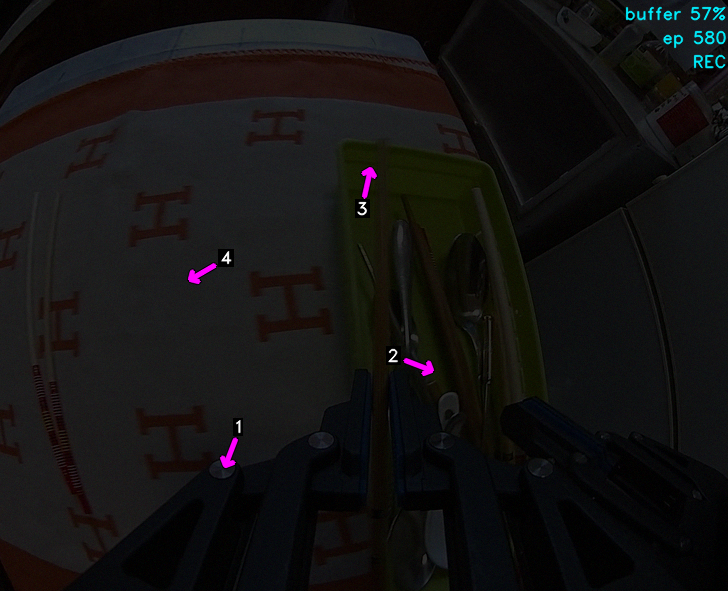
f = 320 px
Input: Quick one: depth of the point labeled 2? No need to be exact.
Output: That's 20 centimeters.
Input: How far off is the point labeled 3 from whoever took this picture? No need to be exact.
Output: Roughly 21 centimeters.
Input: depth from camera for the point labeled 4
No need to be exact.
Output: That's 18 centimeters.
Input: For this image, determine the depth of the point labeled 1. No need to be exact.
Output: Roughly 7 centimeters.
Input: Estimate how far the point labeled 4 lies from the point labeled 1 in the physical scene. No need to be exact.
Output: 14 centimeters or so.
